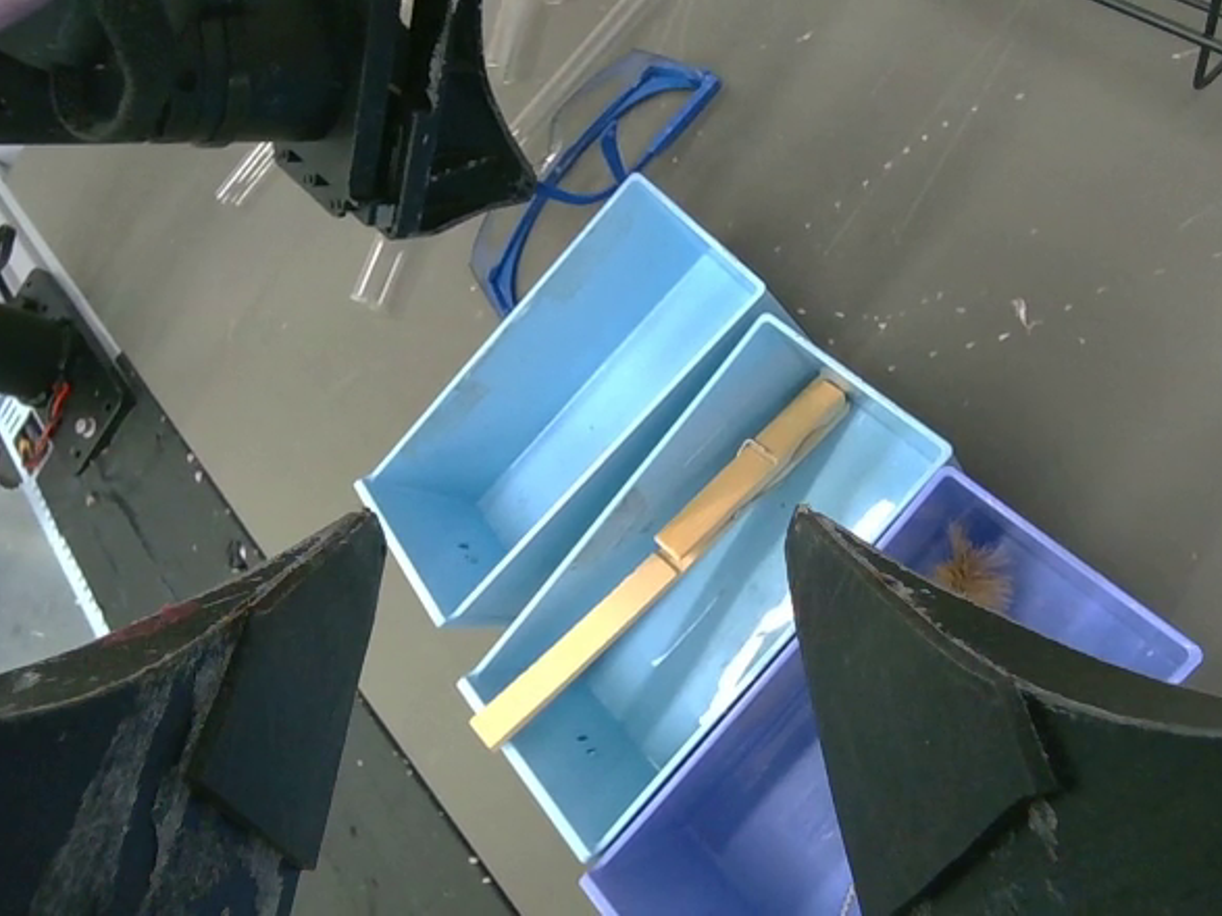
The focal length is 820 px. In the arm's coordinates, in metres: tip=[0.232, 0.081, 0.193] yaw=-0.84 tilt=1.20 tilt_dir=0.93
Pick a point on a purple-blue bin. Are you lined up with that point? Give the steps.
Purple-blue bin: at (735, 837)
Going straight down, the gripper lands at: (814, 598)
Offset right in the image ≈ -0.034 m
Offset up in the image ≈ -0.086 m
Image right, in the arm's axes = (cos(yaw), sin(yaw)) = (cos(-0.84), sin(-0.84)) = (0.667, -0.745)
Image up, in the arm's axes = (-sin(yaw), cos(yaw)) = (0.745, 0.667)
Move = offset right × image right + offset up × image up = -0.034 × (0.667, -0.745) + (-0.086) × (0.745, 0.667) = (-0.087, -0.032) m
Target = tip + move = (0.232, 0.081) + (-0.087, -0.032) = (0.145, 0.049) m
Length of the move = √((-0.087)² + (-0.032)²) = 0.093 m
Lined up (within 0.02 m)? 0.093 ≥ 0.02, so no
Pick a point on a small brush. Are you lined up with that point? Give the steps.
Small brush: at (971, 573)
Going straight down, the gripper lands at: (814, 598)
Offset right in the image ≈ 0.057 m
Offset up in the image ≈ 0.004 m
Image right, in the arm's axes = (cos(yaw), sin(yaw)) = (cos(-0.84), sin(-0.84)) = (0.667, -0.745)
Image up, in the arm's axes = (-sin(yaw), cos(yaw)) = (0.745, 0.667)
Move = offset right × image right + offset up × image up = 0.057 × (0.667, -0.745) + 0.004 × (0.745, 0.667) = (0.041, -0.040) m
Target = tip + move = (0.232, 0.081) + (0.041, -0.040) = (0.273, 0.041) m
Length of the move = √(0.041² + (-0.040)²) = 0.057 m
Lined up (within 0.02 m)? 0.057 ≥ 0.02, so no
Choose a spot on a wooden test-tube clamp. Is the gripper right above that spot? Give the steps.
Wooden test-tube clamp: at (804, 421)
Going straight down, the gripper lands at: (814, 598)
Offset right in the image ≈ 0.008 m
Offset up in the image ≈ 0.061 m
Image right, in the arm's axes = (cos(yaw), sin(yaw)) = (cos(-0.84), sin(-0.84)) = (0.667, -0.745)
Image up, in the arm's axes = (-sin(yaw), cos(yaw)) = (0.745, 0.667)
Move = offset right × image right + offset up × image up = 0.008 × (0.667, -0.745) + 0.061 × (0.745, 0.667) = (0.051, 0.035) m
Target = tip + move = (0.232, 0.081) + (0.051, 0.035) = (0.283, 0.116) m
Length of the move = √(0.051² + 0.035²) = 0.062 m
Lined up (within 0.02 m)? 0.062 ≥ 0.02, so no
